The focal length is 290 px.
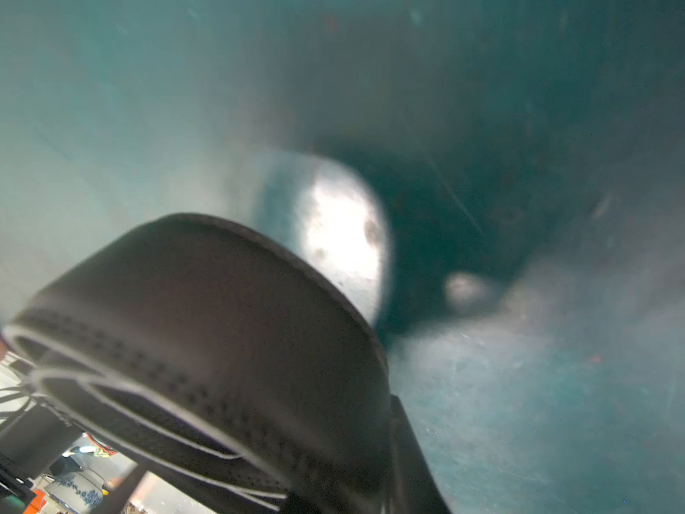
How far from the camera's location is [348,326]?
0.077m

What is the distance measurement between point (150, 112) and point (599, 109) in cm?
13.8

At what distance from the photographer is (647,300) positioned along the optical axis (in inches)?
2.79

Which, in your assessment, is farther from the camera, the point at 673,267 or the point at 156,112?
the point at 156,112

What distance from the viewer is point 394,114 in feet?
0.246

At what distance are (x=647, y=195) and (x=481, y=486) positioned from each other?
0.139m

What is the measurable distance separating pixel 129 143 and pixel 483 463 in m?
0.201

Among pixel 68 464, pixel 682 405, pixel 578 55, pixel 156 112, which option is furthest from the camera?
pixel 68 464

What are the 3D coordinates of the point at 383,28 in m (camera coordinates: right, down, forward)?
(0.010, -0.051, 0.067)

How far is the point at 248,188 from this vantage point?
10.8cm

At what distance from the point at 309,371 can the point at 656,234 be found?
0.085 metres

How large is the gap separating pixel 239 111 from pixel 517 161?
83mm

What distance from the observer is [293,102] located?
0.085 metres

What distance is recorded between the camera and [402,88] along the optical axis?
71 millimetres

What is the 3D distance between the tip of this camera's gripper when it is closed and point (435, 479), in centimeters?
9.2

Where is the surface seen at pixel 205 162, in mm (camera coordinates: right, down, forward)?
(-52, -34, 111)

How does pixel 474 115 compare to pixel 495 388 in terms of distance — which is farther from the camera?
pixel 495 388

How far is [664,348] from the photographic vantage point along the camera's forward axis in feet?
0.245

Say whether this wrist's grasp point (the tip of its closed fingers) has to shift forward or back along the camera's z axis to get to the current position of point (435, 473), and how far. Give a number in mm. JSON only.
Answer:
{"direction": "forward", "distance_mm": 52}

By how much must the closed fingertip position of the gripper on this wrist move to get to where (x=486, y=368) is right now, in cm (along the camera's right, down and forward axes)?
(4.8, -1.2, 0.6)

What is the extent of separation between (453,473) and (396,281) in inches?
4.23

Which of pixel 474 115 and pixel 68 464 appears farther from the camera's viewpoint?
pixel 68 464

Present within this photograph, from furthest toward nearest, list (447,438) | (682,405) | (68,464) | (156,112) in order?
(68,464)
(447,438)
(156,112)
(682,405)

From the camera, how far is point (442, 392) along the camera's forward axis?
118mm

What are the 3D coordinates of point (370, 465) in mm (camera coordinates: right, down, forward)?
(6, 44, 66)

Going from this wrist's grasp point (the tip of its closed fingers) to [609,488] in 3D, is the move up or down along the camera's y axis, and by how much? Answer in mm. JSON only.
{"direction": "down", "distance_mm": 32}

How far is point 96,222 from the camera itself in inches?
6.50
